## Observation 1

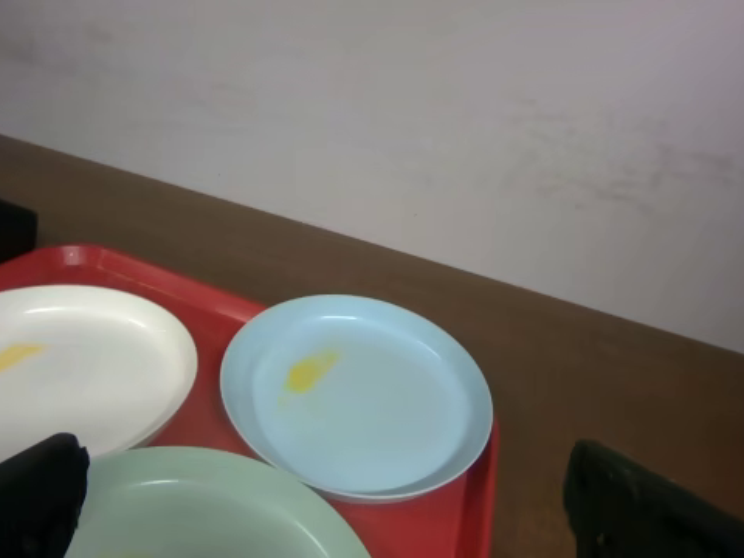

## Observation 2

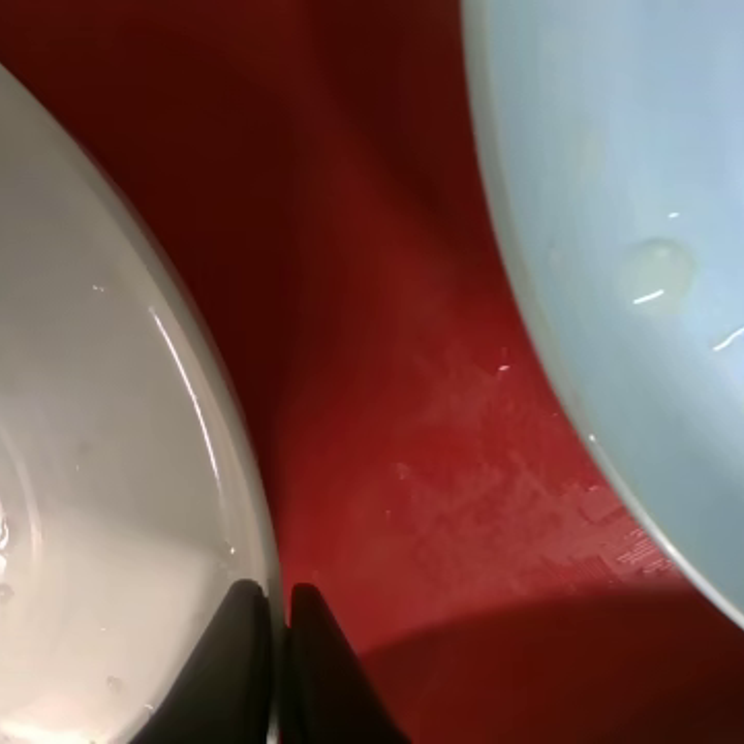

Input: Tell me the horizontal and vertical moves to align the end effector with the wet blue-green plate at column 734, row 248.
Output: I'd say 50 millimeters right and 53 millimeters up.
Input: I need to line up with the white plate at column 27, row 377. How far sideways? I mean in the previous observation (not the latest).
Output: Looks like 196 millimeters left.
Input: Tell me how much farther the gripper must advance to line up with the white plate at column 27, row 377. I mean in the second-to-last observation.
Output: 198 millimeters from the fingertips.
